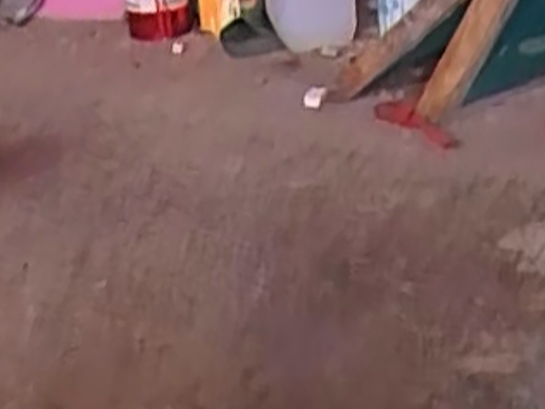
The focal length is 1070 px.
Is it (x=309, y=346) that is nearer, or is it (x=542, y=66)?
(x=309, y=346)

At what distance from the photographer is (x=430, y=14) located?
1349mm

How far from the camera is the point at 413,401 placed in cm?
88.5

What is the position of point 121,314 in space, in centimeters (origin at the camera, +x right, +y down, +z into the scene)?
(-14.4, 10.5, 101.0)

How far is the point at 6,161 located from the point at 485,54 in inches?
24.64

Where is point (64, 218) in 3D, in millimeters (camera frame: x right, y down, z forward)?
(-252, 17, 1281)

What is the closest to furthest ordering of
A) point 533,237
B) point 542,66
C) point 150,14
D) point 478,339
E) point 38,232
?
point 478,339 → point 533,237 → point 38,232 → point 542,66 → point 150,14

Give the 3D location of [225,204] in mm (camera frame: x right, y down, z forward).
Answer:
(-53, 0, 1198)

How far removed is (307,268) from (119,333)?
206 millimetres

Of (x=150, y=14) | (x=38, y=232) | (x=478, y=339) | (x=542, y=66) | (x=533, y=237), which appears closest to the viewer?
(x=478, y=339)

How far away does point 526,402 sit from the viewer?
2.770 ft

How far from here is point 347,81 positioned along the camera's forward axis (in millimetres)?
1499

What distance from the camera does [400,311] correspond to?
103.1 centimetres

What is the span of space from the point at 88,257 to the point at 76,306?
13.1 centimetres

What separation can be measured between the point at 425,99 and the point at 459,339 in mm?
457

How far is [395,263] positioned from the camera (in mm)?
1043

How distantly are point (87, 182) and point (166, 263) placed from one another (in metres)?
0.266

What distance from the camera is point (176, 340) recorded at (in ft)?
3.173

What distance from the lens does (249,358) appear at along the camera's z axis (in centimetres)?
91.9

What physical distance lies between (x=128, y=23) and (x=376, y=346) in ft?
3.302

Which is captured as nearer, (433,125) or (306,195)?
(306,195)

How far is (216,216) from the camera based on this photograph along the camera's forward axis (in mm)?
1191

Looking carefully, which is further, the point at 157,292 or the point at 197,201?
the point at 197,201
